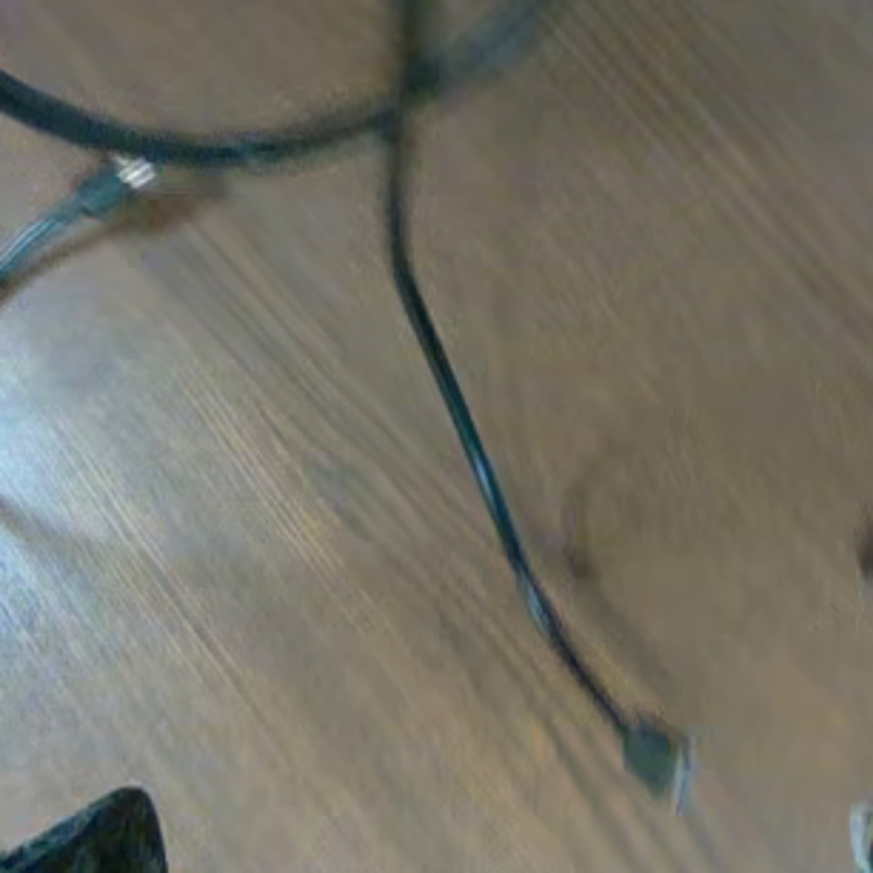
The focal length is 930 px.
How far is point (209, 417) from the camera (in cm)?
32.6
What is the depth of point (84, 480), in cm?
32.4
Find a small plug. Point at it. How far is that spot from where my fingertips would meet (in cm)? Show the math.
Where the fingertips would meet: pixel (520, 845), depth ≈ 9.5 cm
Small plug: pixel (660, 751), depth ≈ 30.0 cm
Forward = object depth - fingertip depth = 30.0 - 9.5 = 20.5 cm
Right of the fingertips ≈ 4.5 cm
Down from the fingertips ≈ 4.5 cm
Total distance = √(forward² + right² + down²) = √(20.5² + 4.5² + 4.5²) = 21.5 cm
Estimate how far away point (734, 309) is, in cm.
32.3
